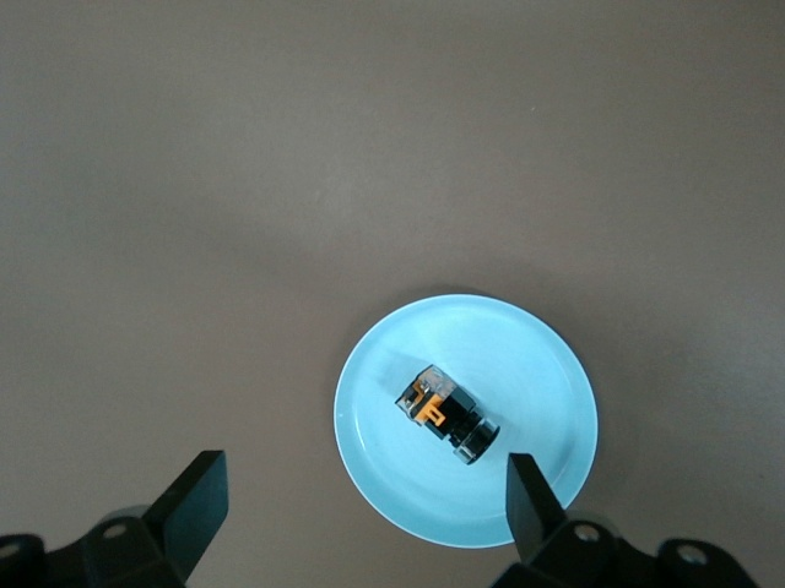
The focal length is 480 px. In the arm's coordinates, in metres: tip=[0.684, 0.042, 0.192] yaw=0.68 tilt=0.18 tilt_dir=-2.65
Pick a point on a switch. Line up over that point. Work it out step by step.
Switch: at (447, 418)
Going straight down, the gripper lands at: (425, 376)
Offset right in the picture ≈ 0.015 m
Offset up in the picture ≈ -0.026 m
Picture right, in the arm's axes = (cos(yaw), sin(yaw)) = (cos(0.68), sin(0.68)) = (0.778, 0.629)
Picture up, in the arm's axes = (-sin(yaw), cos(yaw)) = (-0.629, 0.778)
Move = offset right · picture right + offset up · picture up = 0.015 · (0.778, 0.629) + (-0.026) · (-0.629, 0.778) = (0.028, -0.011) m
Goal = tip + move = (0.684, 0.042) + (0.028, -0.011) = (0.712, 0.031) m
Distance to move = √(0.028² + (-0.011)²) = 0.030 m
Already lined up (within 0.02 m)? 0.030 ≥ 0.02, so no
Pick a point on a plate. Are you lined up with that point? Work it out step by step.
Plate: at (539, 368)
Going straight down, the gripper lands at: (425, 376)
Offset right in the picture ≈ 0.078 m
Offset up in the picture ≈ 0.003 m
Picture right, in the arm's axes = (cos(yaw), sin(yaw)) = (cos(0.68), sin(0.68)) = (0.778, 0.629)
Picture up, in the arm's axes = (-sin(yaw), cos(yaw)) = (-0.629, 0.778)
Move = offset right · picture right + offset up · picture up = 0.078 · (0.778, 0.629) + 0.003 · (-0.629, 0.778) = (0.059, 0.051) m
Goal = tip + move = (0.684, 0.042) + (0.059, 0.051) = (0.743, 0.093) m
Distance to move = √(0.059² + 0.051²) = 0.078 m
Lined up (within 0.02 m)? 0.078 ≥ 0.02, so no
